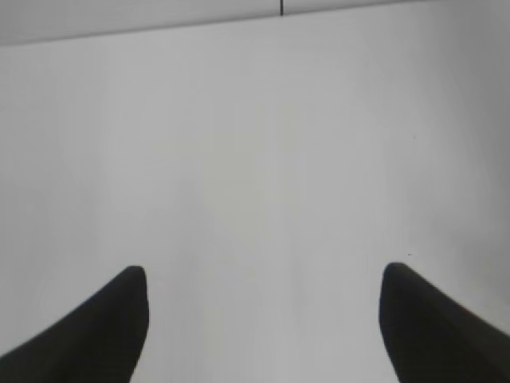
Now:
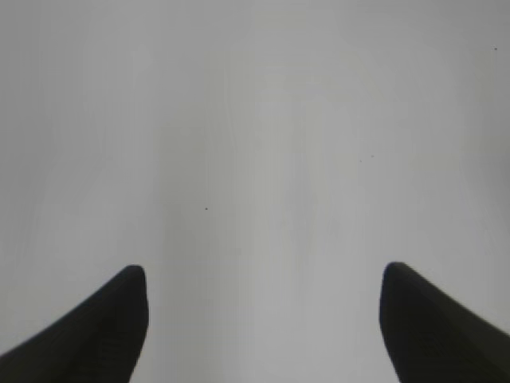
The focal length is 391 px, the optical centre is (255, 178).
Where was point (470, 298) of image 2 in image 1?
hidden
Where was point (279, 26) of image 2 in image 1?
[244, 140]
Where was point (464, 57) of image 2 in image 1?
[393, 156]
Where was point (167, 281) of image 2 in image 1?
[147, 365]
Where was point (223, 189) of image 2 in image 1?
[199, 275]
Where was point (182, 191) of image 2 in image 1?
[163, 279]
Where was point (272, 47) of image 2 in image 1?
[239, 156]
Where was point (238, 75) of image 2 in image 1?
[212, 179]
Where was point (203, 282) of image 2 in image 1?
[180, 365]
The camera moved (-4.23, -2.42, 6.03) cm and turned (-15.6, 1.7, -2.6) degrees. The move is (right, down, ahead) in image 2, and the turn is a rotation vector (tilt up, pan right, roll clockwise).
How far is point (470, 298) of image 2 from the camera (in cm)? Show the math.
Same point in image 1: hidden, so can't triangulate
Depth by eye ≈ 32.9 cm
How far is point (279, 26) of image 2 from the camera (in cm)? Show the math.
Same point in image 1: (244, 140)
Lens distortion: small
With the camera's turn undone = (244, 140) rotated by (15.6, -1.7, 2.6) degrees = (236, 26)
Parallax in x = 236 - 279 = -43 px
Pixels from centre = 236 - 255 = -19 px
Depth = (focal length × move right - pixels from centre × move ahead) / parallax = (391 × (-4.23) - (-19) × 6.03) / (-43) = (-1653.93 - (-114.57)) / (-43) = -1539.36 / (-43) = 35.8 cm
